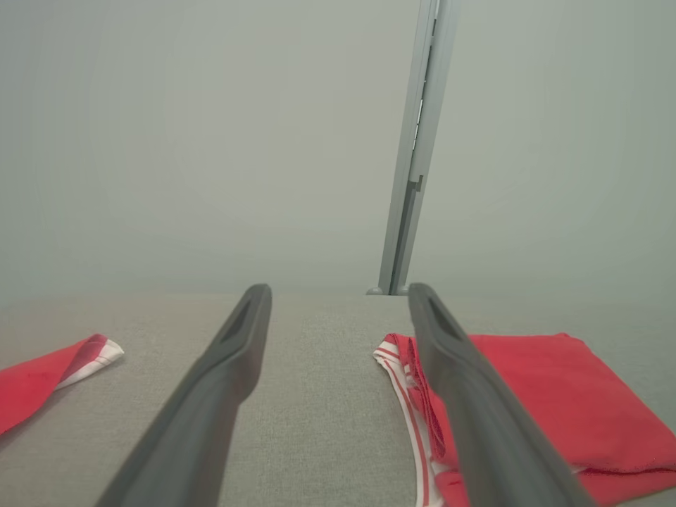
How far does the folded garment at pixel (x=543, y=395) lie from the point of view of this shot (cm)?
approx. 26.0 cm
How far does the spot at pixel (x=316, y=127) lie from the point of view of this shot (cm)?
approx. 66.0 cm
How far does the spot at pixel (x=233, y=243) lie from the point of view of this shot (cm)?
approx. 71.7 cm
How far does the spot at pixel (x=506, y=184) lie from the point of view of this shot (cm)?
approx. 74.9 cm
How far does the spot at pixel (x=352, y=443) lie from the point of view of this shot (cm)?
approx. 24.4 cm
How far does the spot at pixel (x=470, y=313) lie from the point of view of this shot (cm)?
approx. 45.7 cm
